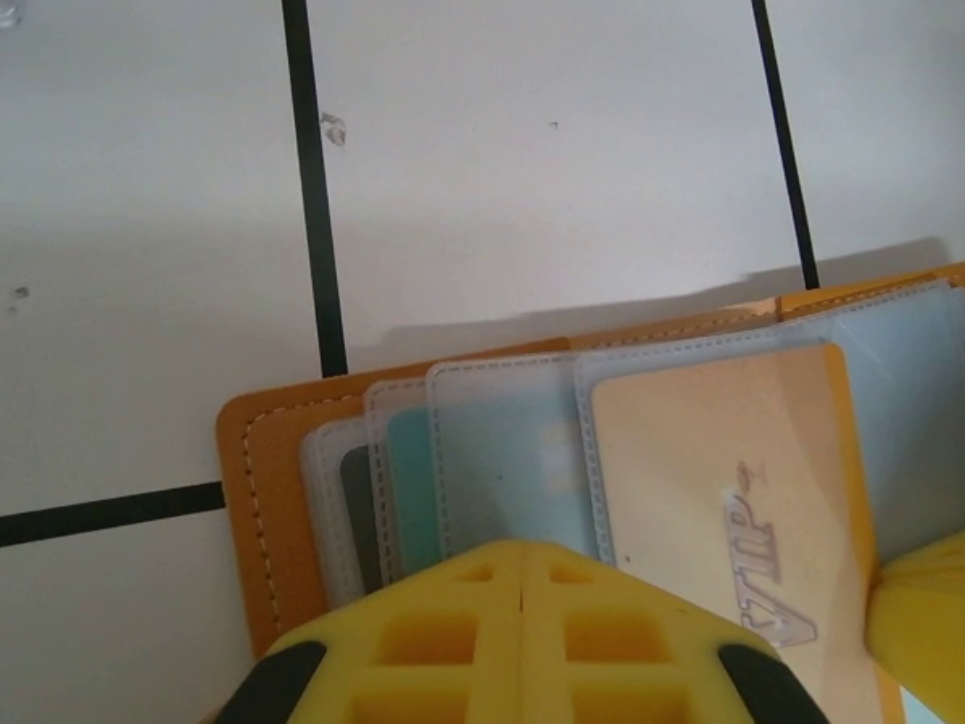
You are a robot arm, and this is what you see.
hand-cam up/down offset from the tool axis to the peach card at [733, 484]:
up by 0.4 cm
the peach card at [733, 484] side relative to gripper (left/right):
right
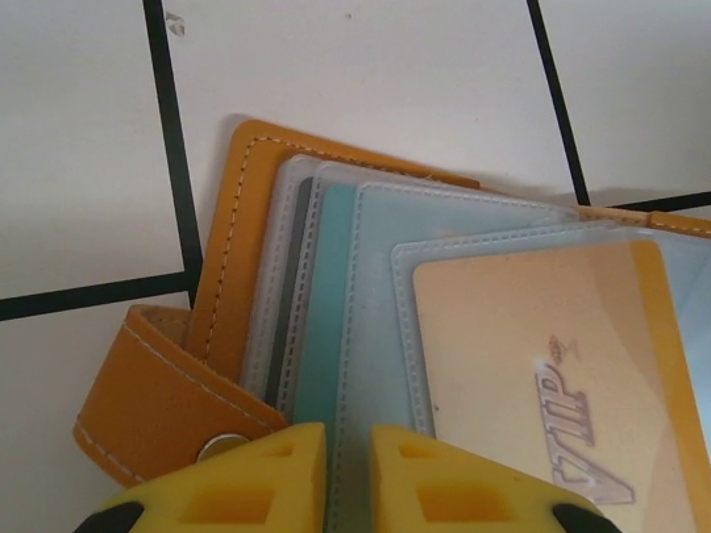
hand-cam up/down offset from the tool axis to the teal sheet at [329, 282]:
up by 2.4 cm
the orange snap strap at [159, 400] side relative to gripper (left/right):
left
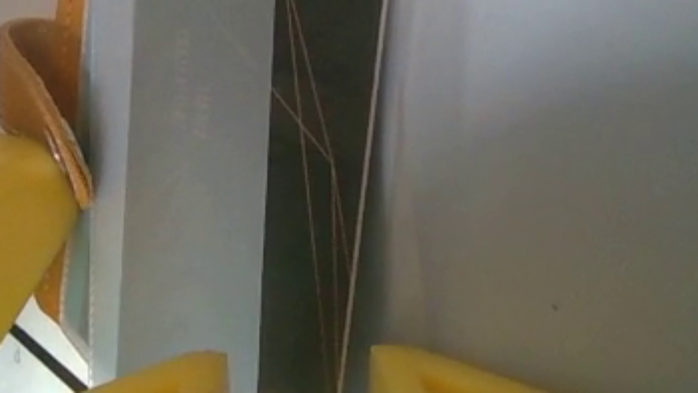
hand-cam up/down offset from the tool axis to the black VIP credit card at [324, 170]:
up by 2.0 cm
